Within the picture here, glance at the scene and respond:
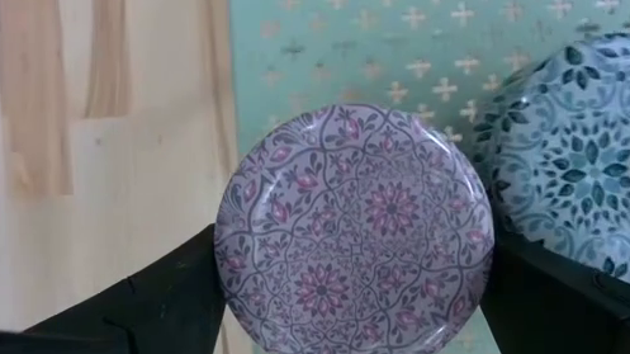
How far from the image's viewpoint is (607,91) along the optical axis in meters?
0.090

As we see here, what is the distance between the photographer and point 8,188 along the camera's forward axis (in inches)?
10.28

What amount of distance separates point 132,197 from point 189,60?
94 mm

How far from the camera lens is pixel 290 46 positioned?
0.112m

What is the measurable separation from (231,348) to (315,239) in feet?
0.665

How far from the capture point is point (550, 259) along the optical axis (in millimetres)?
82

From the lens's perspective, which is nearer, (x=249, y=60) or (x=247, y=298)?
(x=247, y=298)

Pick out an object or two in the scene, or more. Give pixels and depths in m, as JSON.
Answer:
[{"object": "round lilac candle", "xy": [356, 241], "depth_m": 0.089}, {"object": "blue patterned candle", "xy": [606, 157], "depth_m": 0.087}]

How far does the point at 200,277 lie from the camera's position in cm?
8.2

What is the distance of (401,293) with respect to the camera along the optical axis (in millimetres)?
90

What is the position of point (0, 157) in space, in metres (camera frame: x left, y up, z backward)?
(0.202, 0.012, -0.261)

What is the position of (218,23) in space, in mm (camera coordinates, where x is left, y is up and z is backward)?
(61, 98, -260)

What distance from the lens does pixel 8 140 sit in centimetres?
26.1

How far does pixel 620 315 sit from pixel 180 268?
0.241 feet

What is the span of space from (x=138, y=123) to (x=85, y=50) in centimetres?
5.9

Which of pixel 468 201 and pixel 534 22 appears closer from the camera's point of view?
pixel 468 201

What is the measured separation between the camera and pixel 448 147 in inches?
3.41

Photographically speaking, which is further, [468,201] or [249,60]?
[249,60]
